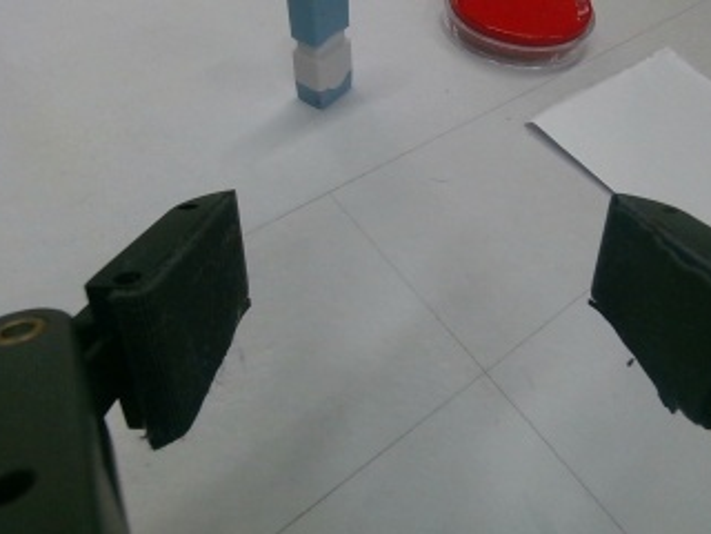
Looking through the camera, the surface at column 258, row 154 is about 20.1 cm away.
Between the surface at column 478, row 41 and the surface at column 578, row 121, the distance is 6.4 cm.
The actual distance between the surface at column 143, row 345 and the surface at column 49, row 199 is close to 14.5 cm.
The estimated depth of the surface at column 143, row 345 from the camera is 7.4 cm.
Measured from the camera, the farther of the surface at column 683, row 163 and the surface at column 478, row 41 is the surface at column 478, row 41.
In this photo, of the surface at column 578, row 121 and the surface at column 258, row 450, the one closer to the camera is the surface at column 258, row 450.
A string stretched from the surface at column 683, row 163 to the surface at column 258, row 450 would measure 20.7 cm.
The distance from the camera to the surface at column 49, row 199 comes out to 18.7 cm.
